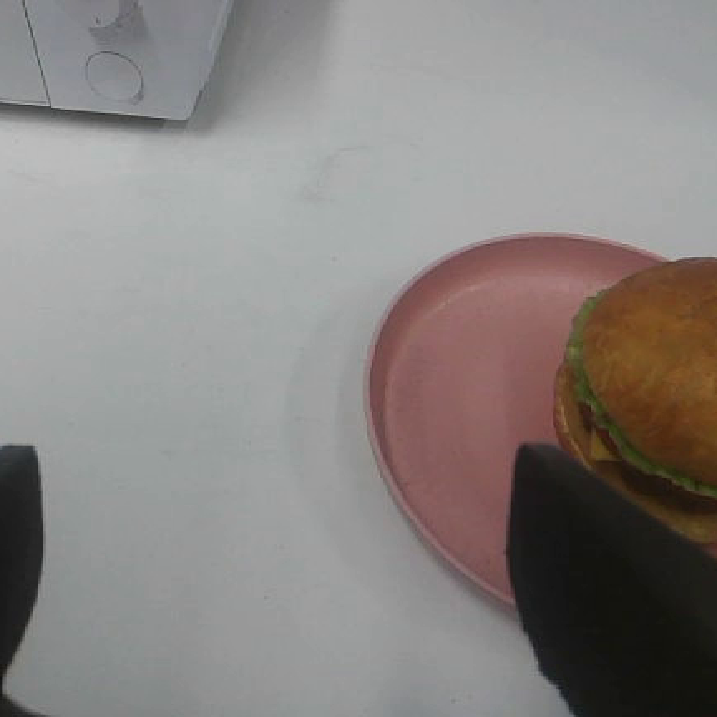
### What left-right and up-down translation of the end effector aligns it with the round button located at (113, 77), leaving depth alone, in cm? A rough figure will do. Return JSON. Count left and down as positive.
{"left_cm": 9, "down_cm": -1}

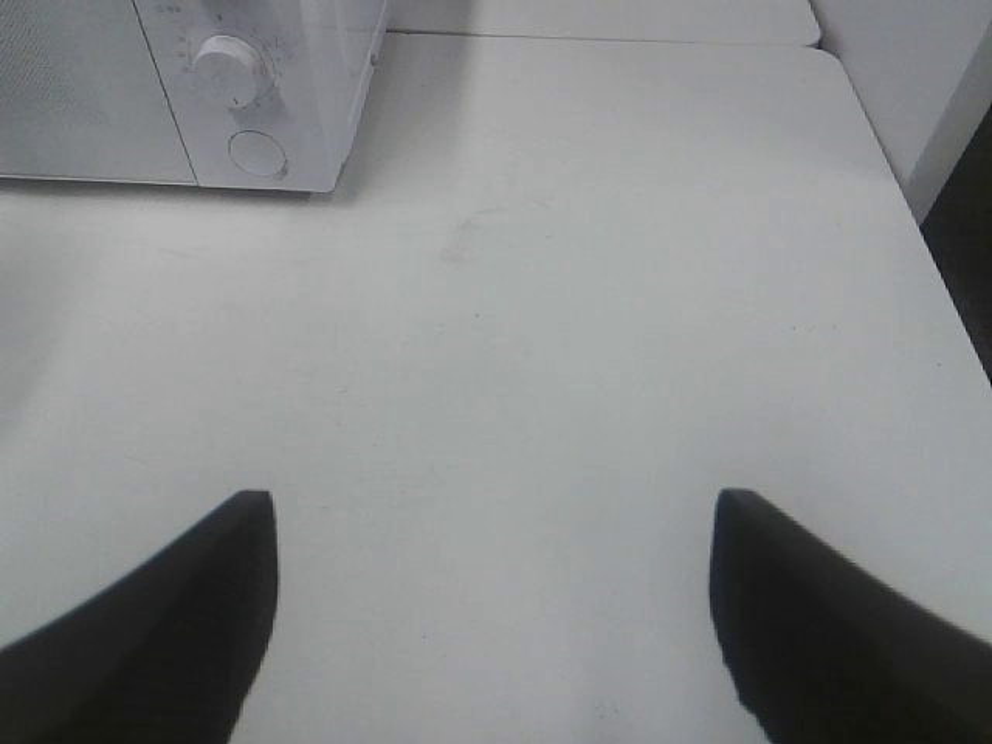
### What left-right and up-down translation of the end effector aligns it with the microwave located at (228, 93), leaving depth alone, in cm? A rough figure will do. Return JSON. Count left and down as positive.
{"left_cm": 15, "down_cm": -5}

